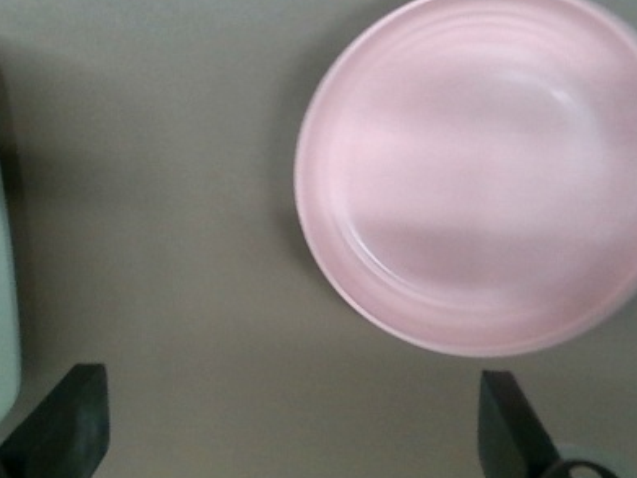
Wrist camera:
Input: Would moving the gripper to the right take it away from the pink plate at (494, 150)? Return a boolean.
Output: false
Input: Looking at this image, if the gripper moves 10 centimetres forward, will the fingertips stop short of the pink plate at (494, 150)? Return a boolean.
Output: true
